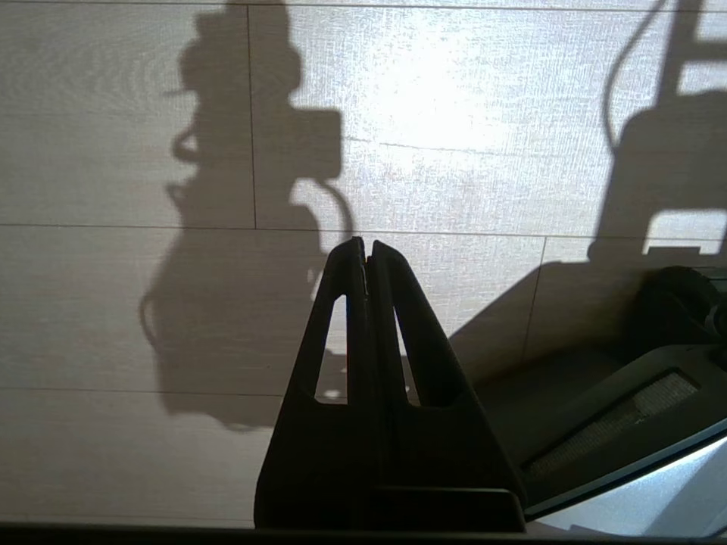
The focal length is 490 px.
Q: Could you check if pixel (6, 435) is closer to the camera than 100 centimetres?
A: yes
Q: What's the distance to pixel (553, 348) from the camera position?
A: 52 centimetres
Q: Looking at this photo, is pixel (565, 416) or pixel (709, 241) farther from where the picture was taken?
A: pixel (709, 241)
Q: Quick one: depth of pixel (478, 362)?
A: 52 centimetres
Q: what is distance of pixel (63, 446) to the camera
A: 55 centimetres
